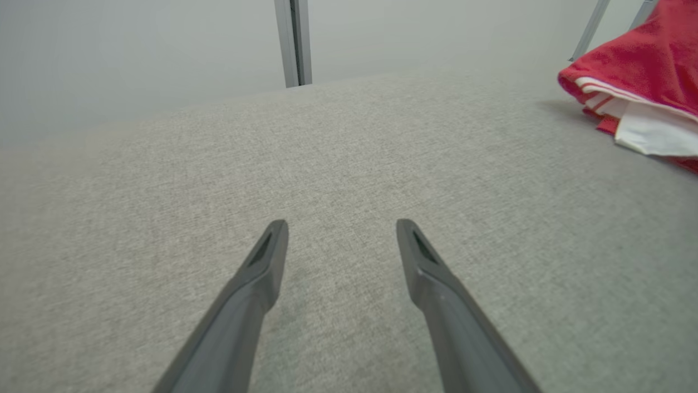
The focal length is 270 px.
Query: Give me the range from the camera to point 624,167. Answer in m. Answer in JSON.
Result: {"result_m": 0.202}
Query: how far away is the grey upholstered cushion at pixel 159,190 from point 416,42
Answer in m. Answer in JSON.
Result: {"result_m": 0.656}
Query: Give me the depth of point 468,231. Answer in m. Answer in JSON.
Result: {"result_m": 0.142}
Query: How far from the camera would you say the grey upholstered cushion at pixel 159,190 is in m? Answer in JSON.
Result: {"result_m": 0.162}
Query: the depth at point 136,143 in m? Answer in JSON.
Result: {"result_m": 0.210}
